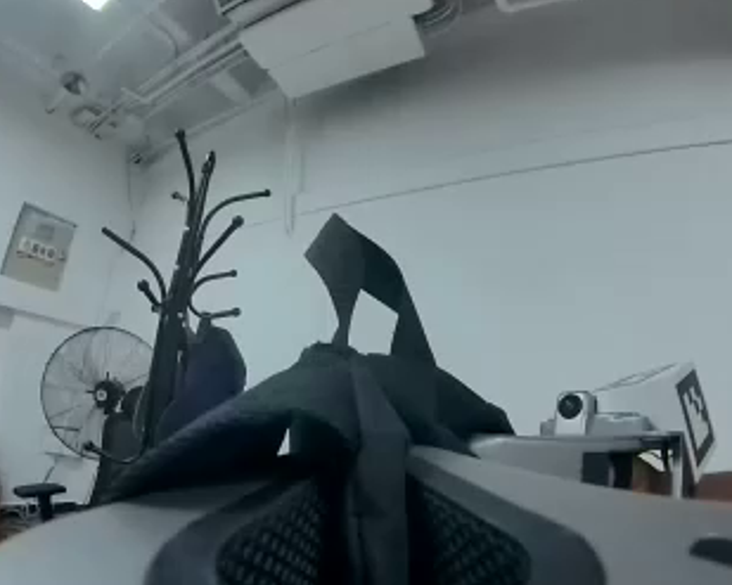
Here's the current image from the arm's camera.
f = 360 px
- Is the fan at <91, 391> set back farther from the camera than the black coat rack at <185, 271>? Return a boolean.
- True
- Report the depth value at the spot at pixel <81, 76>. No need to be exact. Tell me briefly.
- Around 1.7 m.
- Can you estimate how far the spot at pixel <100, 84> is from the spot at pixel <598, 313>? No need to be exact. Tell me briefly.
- About 3.4 m apart.
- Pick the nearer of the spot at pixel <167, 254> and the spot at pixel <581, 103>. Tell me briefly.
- the spot at pixel <581, 103>
